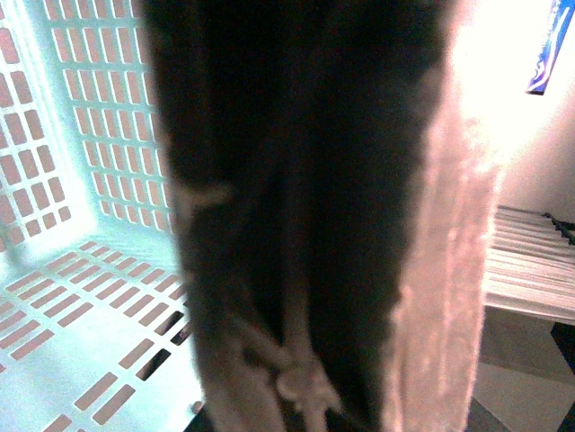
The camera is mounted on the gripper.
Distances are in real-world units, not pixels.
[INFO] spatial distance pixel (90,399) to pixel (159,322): 6 cm
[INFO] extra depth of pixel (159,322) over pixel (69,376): 3 cm
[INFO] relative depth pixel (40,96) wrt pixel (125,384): 7 cm
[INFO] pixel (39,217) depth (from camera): 29 cm
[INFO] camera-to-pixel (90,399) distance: 20 cm
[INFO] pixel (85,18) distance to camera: 25 cm
